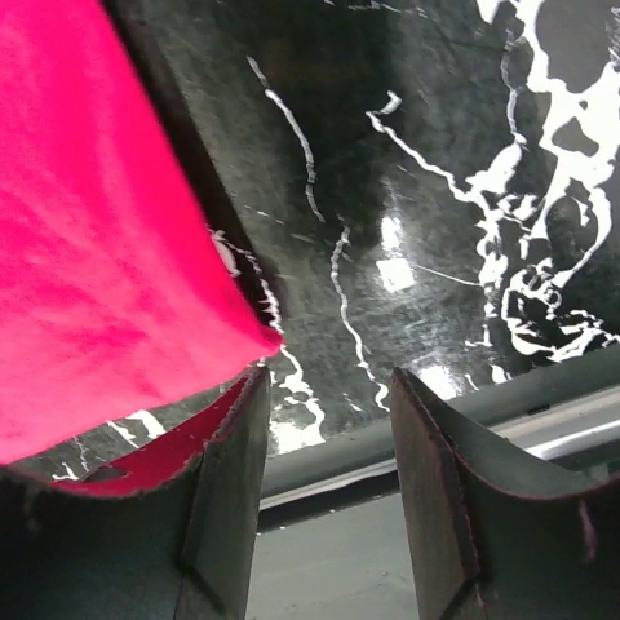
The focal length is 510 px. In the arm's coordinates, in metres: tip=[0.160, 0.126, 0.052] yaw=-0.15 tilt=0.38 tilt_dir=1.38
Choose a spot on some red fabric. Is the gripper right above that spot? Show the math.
Red fabric: at (80, 304)
Spot straight below the gripper: (328, 308)
Offset right in the picture: about -0.085 m
Offset up in the picture: about 0.011 m
Picture right, in the arm's axes = (cos(yaw), sin(yaw)) = (cos(-0.15), sin(-0.15)) = (0.989, -0.149)
Picture up, in the arm's axes = (-sin(yaw), cos(yaw)) = (0.149, 0.989)
Move = offset right * picture right + offset up * picture up = -0.085 * (0.989, -0.149) + 0.011 * (0.149, 0.989) = (-0.082, 0.024) m
New position = tip + move = (0.160, 0.126) + (-0.082, 0.024) = (0.078, 0.150) m
Length of the move = sqrt((-0.082)^2 + 0.024^2) = 0.085 m
Lined up (within 0.02 m)? 0.085 >= 0.02, so no
